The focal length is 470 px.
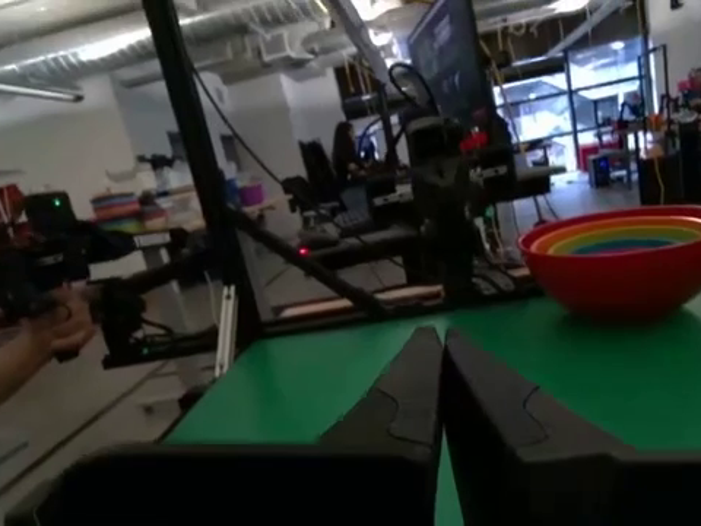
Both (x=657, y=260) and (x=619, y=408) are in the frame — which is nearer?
(x=619, y=408)

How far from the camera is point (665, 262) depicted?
47.0 cm

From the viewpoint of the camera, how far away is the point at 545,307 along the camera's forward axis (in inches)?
26.30

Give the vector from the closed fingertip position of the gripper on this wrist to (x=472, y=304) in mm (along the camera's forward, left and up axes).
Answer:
(633, -174, -47)

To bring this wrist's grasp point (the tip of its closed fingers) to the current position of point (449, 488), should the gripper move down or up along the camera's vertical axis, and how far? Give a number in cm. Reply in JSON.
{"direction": "down", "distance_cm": 15.0}

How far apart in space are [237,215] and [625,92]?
16.944 ft

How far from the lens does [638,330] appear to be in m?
0.525

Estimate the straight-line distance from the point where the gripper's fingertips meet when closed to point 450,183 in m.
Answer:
0.474

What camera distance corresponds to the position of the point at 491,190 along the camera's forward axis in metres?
0.588

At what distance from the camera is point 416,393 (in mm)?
72

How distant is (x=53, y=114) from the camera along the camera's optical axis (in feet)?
14.716

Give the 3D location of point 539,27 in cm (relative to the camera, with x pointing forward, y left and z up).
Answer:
(488.1, -201.2, 250.9)

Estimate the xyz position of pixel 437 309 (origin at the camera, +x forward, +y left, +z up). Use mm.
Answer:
(752, -140, -74)

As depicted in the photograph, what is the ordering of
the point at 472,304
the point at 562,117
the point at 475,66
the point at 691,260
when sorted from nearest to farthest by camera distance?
the point at 691,260
the point at 472,304
the point at 475,66
the point at 562,117

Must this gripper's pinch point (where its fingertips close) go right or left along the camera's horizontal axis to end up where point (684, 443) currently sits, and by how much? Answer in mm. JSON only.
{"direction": "right", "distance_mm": 230}

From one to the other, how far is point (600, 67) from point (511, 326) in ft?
16.945

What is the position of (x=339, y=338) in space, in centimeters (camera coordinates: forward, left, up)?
(74.0, 1.5, -11.6)

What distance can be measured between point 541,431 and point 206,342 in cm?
84.6

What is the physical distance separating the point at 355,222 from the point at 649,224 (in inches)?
32.85

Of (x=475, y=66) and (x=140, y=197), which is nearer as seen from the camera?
(x=475, y=66)

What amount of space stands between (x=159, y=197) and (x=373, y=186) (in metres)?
2.210

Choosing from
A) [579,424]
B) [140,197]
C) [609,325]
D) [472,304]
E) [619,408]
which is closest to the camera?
[579,424]

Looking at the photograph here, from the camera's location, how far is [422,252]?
0.762 metres

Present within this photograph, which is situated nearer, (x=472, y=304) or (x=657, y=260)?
(x=657, y=260)

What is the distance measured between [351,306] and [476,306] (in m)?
0.226

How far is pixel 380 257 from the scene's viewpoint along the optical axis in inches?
48.66

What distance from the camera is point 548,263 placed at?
1.809ft
